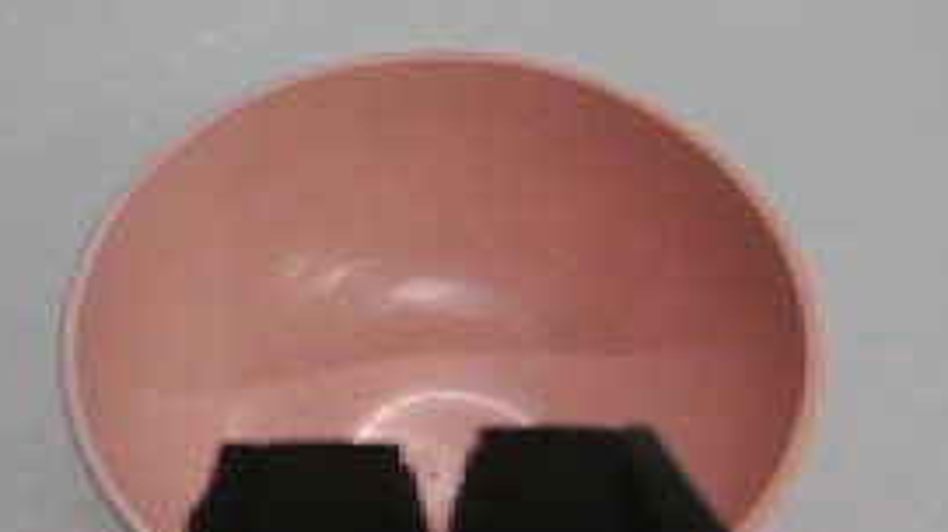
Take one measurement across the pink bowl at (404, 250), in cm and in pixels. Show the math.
Actual span ~ 14.9 cm
Edges: (68, 318), (805, 284)
Apparent span = sqrt((805 - 68)**2 + (318 - 284)**2) = 738 px
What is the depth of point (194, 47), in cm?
45.6
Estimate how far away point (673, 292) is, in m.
0.373
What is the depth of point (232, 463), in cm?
10.7
